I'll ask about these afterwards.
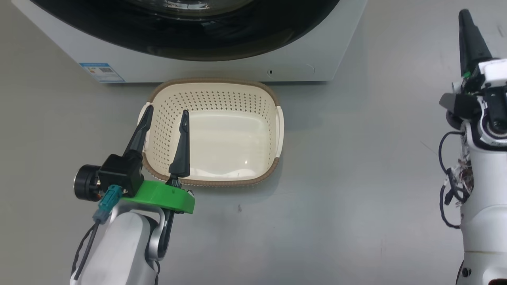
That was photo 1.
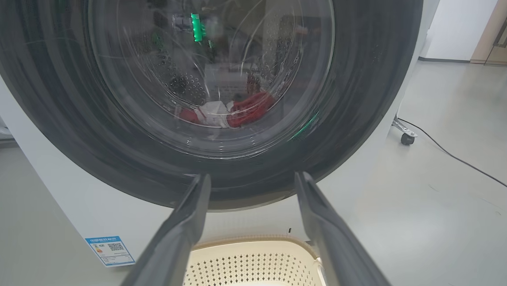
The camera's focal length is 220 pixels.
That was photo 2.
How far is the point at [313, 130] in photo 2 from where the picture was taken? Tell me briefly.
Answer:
Maybe 32.3 cm.
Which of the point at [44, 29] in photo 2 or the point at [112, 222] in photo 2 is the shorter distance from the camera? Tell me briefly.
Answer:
The point at [44, 29] in photo 2, by the look of it.
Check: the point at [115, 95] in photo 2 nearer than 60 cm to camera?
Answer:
Yes.
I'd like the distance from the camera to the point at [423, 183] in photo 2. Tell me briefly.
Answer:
Depth: 86.1 cm.
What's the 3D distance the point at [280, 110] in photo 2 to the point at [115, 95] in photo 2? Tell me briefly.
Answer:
My estimate is 23.6 cm.
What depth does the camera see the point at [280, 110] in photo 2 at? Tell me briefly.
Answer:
The point at [280, 110] in photo 2 sits about 34.9 cm away.
